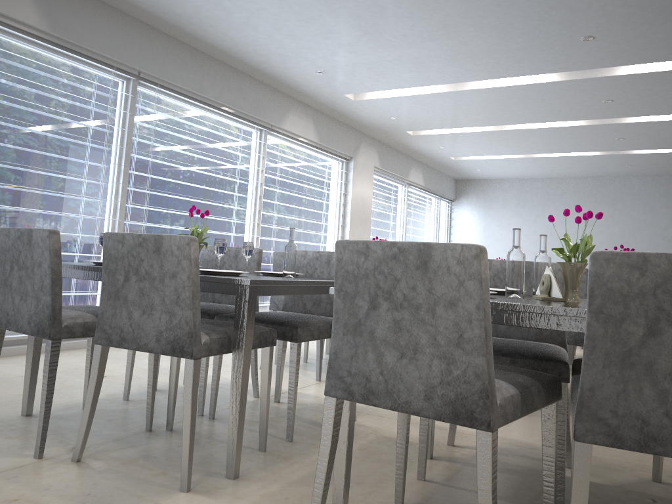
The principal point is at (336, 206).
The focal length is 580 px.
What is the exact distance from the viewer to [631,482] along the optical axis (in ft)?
6.72

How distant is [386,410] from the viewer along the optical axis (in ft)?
9.39

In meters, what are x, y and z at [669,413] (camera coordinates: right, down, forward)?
(0.62, 0.39, 1.08)

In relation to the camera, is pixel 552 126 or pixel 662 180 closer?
pixel 552 126

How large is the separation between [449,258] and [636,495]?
4.37 ft

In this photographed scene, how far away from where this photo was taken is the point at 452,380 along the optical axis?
1.23 m

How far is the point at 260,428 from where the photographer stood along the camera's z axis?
7.01 feet

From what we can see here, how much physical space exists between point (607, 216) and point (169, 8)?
834cm

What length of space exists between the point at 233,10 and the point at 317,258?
2.31 m

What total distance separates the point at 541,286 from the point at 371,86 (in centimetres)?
440

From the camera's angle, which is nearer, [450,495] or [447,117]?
[450,495]

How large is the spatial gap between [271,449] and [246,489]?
387 millimetres

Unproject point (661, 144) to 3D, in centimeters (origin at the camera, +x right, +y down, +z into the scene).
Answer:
(419, -80, 745)

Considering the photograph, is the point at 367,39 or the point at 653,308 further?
the point at 367,39

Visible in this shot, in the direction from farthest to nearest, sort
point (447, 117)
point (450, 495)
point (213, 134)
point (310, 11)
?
point (447, 117)
point (213, 134)
point (310, 11)
point (450, 495)

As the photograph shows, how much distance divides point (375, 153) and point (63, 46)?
4.82m

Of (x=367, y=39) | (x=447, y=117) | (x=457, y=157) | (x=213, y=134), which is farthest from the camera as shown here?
(x=457, y=157)

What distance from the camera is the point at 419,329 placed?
127 centimetres

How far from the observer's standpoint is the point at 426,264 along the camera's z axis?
1265 millimetres

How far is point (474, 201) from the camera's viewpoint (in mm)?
11141

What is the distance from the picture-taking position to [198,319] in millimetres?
1812

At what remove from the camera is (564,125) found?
272 inches

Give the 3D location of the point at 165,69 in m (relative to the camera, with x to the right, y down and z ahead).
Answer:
(-1.40, -1.13, 4.76)
